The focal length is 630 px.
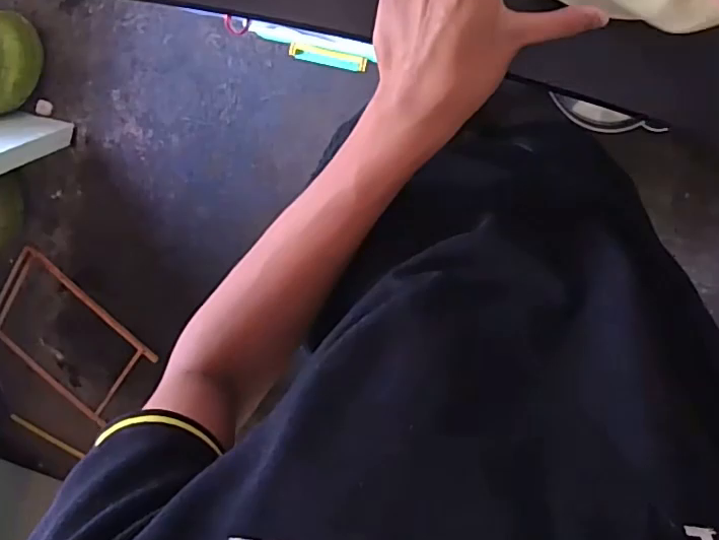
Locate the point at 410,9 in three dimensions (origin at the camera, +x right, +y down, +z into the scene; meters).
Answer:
(0.027, -0.160, 0.360)

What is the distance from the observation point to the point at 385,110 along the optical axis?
0.391 metres

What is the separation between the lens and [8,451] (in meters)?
1.902

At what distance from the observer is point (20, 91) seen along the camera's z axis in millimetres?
1307

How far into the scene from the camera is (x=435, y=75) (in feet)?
1.191

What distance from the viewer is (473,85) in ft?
1.232

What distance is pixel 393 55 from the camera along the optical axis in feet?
1.259

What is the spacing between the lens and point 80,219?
1607 mm

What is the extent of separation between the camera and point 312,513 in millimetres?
224

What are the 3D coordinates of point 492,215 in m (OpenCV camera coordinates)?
(0.086, -0.036, 0.401)

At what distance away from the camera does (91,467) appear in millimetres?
294

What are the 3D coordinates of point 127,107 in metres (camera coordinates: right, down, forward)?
(-0.601, -0.398, 1.469)
